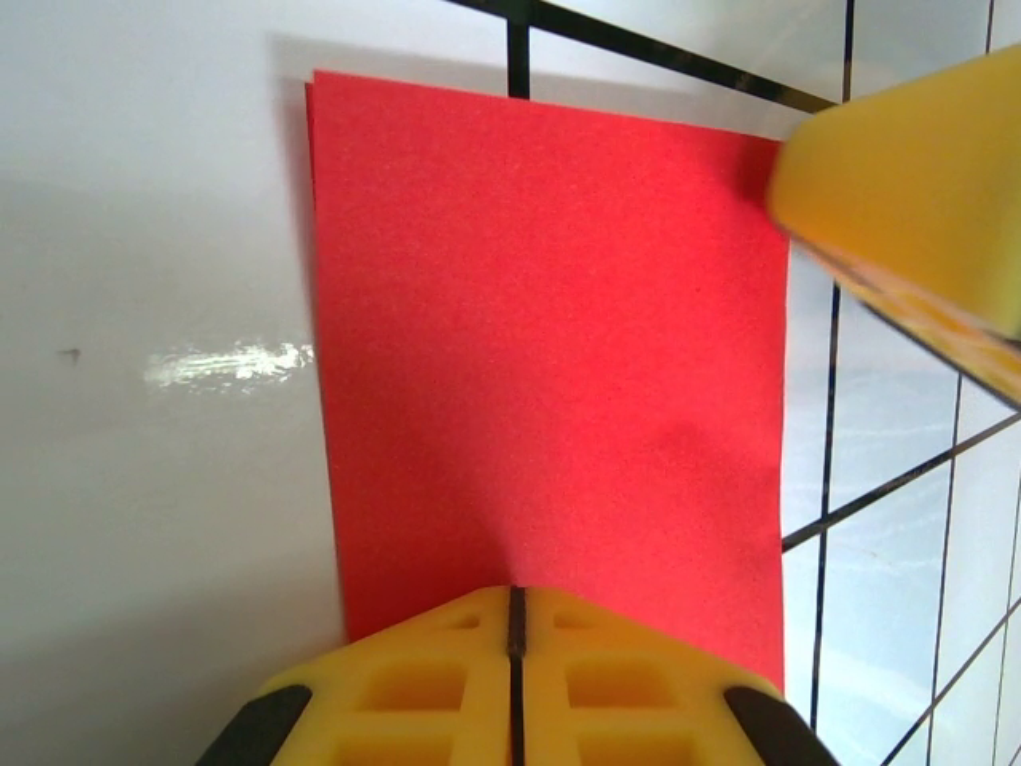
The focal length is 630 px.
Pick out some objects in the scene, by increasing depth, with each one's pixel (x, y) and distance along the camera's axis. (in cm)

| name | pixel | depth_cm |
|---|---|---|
| yellow plastic object | [910, 193] | 7.9 |
| red paper | [551, 339] | 9.3 |

